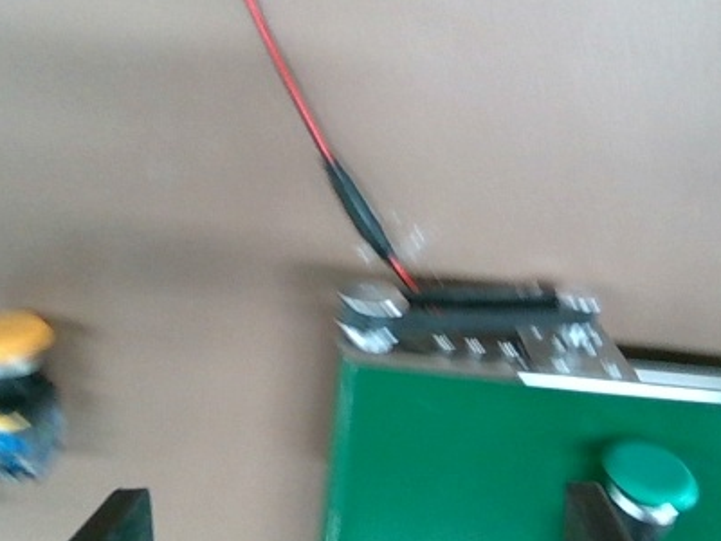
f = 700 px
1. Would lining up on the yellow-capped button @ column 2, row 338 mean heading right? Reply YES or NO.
NO
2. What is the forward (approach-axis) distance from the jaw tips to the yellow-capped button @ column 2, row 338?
Estimated 17.3 cm.
